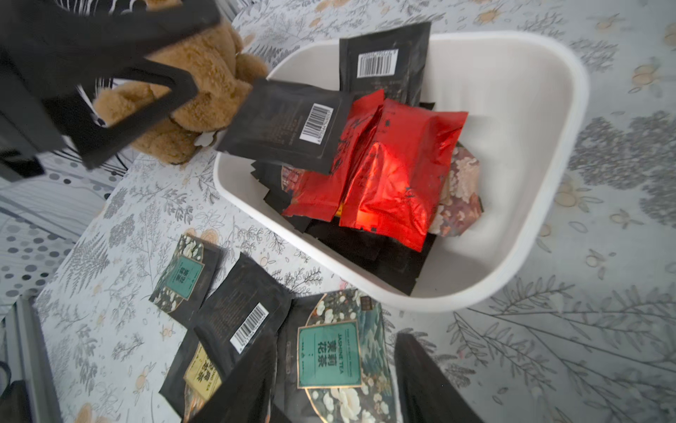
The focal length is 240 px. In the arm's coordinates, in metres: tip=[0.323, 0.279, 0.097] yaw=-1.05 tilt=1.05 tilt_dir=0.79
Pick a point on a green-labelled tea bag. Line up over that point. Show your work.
Green-labelled tea bag: at (329, 351)
Where the gripper would land: (385, 352)
Gap right in the picture ~ -0.038 m
Gap up in the picture ~ 0.000 m
Picture right, in the arm's axes = (cos(yaw), sin(yaw)) = (cos(-1.05), sin(-1.05)) = (0.498, -0.867)
Picture up, in the arm's axes = (-sin(yaw), cos(yaw)) = (0.867, 0.498)
Move = gap right * picture right + gap up * picture up = -0.038 * (0.498, -0.867) + 0.000 * (0.867, 0.498) = (-0.019, 0.033) m
New position = tip + move = (0.323, 0.279) + (-0.019, 0.033) = (0.304, 0.312) m
Distance to move = sqrt((-0.019)**2 + 0.033**2) = 0.038 m
Lined up before moving (within 0.02 m)? 0.038 >= 0.02, so no
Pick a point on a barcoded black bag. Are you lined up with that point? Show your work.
Barcoded black bag: at (237, 296)
Where the gripper would land: (385, 352)
Gap right in the picture ~ -0.132 m
Gap up in the picture ~ 0.041 m
Picture right, in the arm's axes = (cos(yaw), sin(yaw)) = (cos(-1.05), sin(-1.05)) = (0.498, -0.867)
Picture up, in the arm's axes = (-sin(yaw), cos(yaw)) = (0.867, 0.498)
Move = gap right * picture right + gap up * picture up = -0.132 * (0.498, -0.867) + 0.041 * (0.867, 0.498) = (-0.030, 0.135) m
New position = tip + move = (0.323, 0.279) + (-0.030, 0.135) = (0.293, 0.414) m
Distance to move = sqrt((-0.030)**2 + 0.135**2) = 0.138 m
Lined up (within 0.02 m)? 0.138 >= 0.02, so no
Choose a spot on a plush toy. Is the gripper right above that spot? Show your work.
Plush toy: at (219, 62)
Where the gripper would land: (385, 352)
Gap right in the picture ~ -0.152 m
Gap up in the picture ~ 0.281 m
Picture right, in the arm's axes = (cos(yaw), sin(yaw)) = (cos(-1.05), sin(-1.05)) = (0.498, -0.867)
Picture up, in the arm's axes = (-sin(yaw), cos(yaw)) = (0.867, 0.498)
Move = gap right * picture right + gap up * picture up = -0.152 * (0.498, -0.867) + 0.281 * (0.867, 0.498) = (0.168, 0.272) m
New position = tip + move = (0.323, 0.279) + (0.168, 0.272) = (0.491, 0.551) m
Distance to move = sqrt(0.168**2 + 0.272**2) = 0.320 m
Lined up (within 0.02 m)? 0.320 >= 0.02, so no
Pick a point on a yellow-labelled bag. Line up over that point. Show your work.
Yellow-labelled bag: at (201, 369)
Where the gripper would land: (385, 352)
Gap right in the picture ~ -0.160 m
Gap up in the picture ~ -0.014 m
Picture right, in the arm's axes = (cos(yaw), sin(yaw)) = (cos(-1.05), sin(-1.05)) = (0.498, -0.867)
Picture up, in the arm's axes = (-sin(yaw), cos(yaw)) = (0.867, 0.498)
Move = gap right * picture right + gap up * picture up = -0.160 * (0.498, -0.867) + (-0.014) * (0.867, 0.498) = (-0.092, 0.132) m
New position = tip + move = (0.323, 0.279) + (-0.092, 0.132) = (0.231, 0.411) m
Distance to move = sqrt((-0.092)**2 + 0.132**2) = 0.161 m
Lined up before moving (within 0.02 m)? 0.161 >= 0.02, so no
